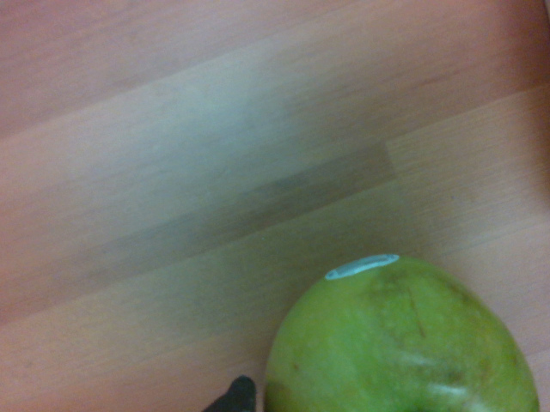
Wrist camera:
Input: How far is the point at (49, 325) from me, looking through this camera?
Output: 17.2 centimetres.
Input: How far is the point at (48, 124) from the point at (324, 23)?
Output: 9.0 centimetres.
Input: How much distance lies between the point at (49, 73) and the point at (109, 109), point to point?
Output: 2.0 centimetres.
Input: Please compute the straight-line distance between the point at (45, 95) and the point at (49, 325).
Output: 7.4 centimetres.
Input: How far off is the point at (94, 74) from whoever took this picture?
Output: 15.9 centimetres.
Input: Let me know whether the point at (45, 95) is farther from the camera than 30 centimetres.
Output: Nope.
